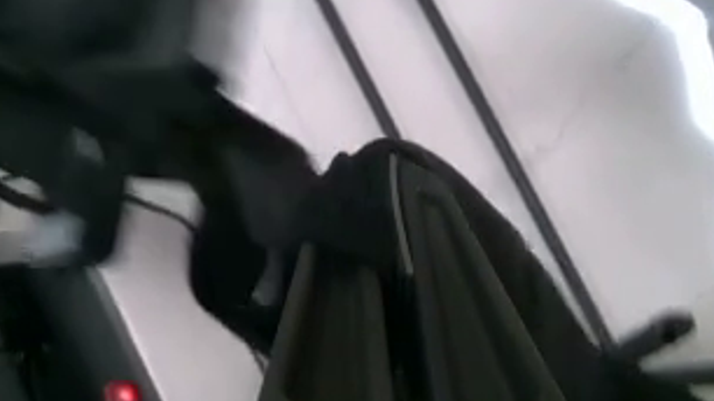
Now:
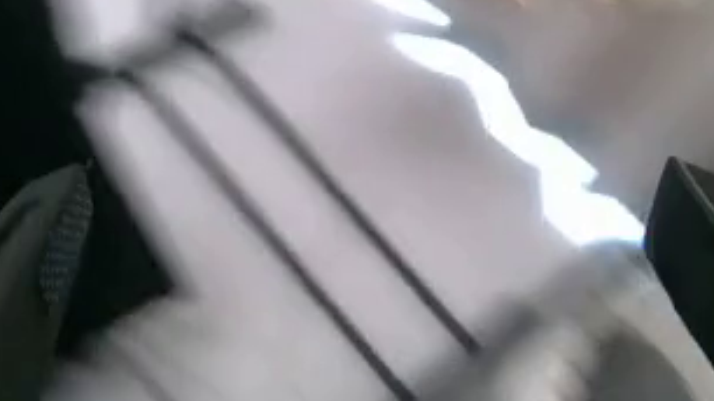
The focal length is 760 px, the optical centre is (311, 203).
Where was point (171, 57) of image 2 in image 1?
out of view
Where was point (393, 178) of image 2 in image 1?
[563, 135]
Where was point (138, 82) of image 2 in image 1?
out of view
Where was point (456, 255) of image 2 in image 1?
[614, 242]
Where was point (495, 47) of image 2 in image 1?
out of view
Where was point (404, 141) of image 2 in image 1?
[587, 92]
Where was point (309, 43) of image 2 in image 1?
out of view
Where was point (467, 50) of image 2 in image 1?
out of view
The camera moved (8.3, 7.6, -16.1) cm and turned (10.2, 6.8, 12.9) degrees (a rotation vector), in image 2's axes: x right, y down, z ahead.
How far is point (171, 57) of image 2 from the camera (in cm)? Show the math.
In image 1: out of view, so can't triangulate
Depth ≈ 127.0 cm
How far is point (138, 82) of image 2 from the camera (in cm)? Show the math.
In image 1: out of view, so can't triangulate
Depth ≈ 123.1 cm
